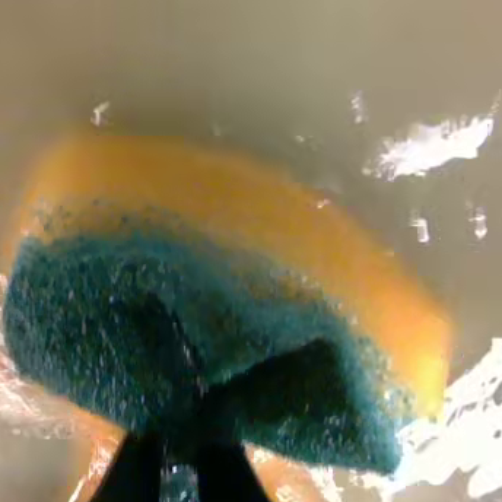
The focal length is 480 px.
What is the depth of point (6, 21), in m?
0.073
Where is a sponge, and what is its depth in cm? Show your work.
Position in the image: (194, 279)
Edges: (16, 259), (445, 356)
Apparent size = √((445 - 16)² + (356 - 259)²) = 440 px
True size ≈ 8.6 cm
Distance from the camera = focal length · true size / apparent size = 480 · 8.6 / 440 = 9.4 cm
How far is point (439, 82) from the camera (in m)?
0.074
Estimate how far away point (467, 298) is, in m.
0.089
